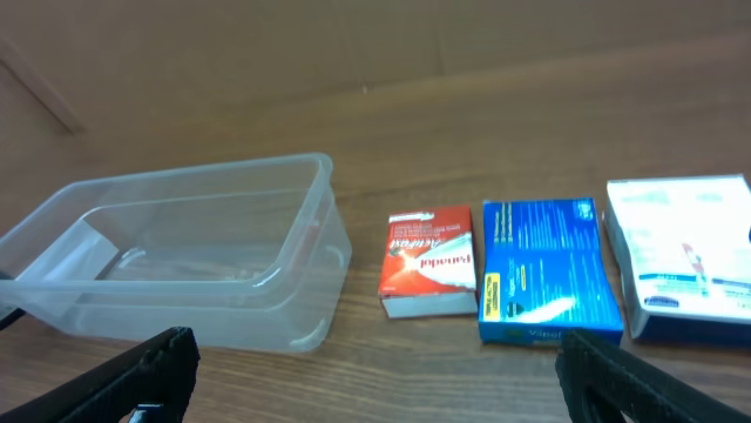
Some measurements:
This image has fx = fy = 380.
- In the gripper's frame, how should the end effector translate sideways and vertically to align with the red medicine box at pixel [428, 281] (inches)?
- 1.6 in to the right, 3.5 in down.
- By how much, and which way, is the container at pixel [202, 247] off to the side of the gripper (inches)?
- 7.6 in to the left.
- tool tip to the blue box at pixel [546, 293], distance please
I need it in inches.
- 7.3 in.
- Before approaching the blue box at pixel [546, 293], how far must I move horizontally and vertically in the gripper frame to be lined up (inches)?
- 4.3 in to the right, 3.0 in down.
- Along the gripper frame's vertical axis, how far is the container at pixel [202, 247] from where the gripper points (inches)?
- 5.7 in down.
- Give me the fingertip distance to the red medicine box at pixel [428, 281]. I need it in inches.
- 7.3 in.
